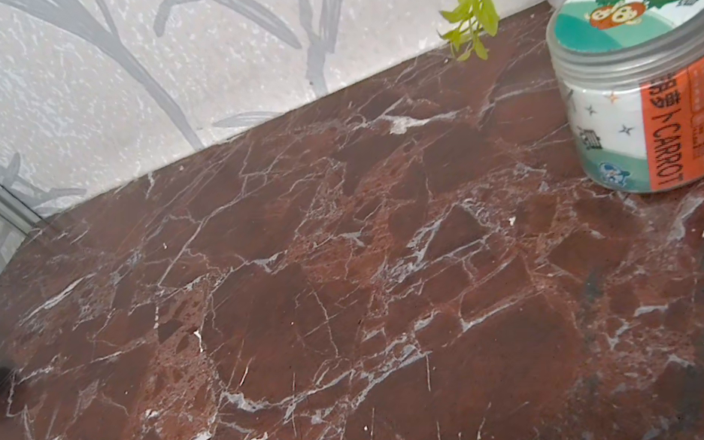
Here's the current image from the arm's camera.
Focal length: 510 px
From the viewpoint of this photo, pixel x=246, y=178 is 55 centimetres away.
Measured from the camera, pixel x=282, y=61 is 61 centimetres away.
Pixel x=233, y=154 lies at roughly 60 centimetres from the camera.
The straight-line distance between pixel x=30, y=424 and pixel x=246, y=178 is 30 centimetres.
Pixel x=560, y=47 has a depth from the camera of 27 centimetres.
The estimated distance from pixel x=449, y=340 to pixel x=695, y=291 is 12 centimetres.
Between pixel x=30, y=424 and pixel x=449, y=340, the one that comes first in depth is pixel x=449, y=340.
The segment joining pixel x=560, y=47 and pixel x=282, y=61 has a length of 40 centimetres.
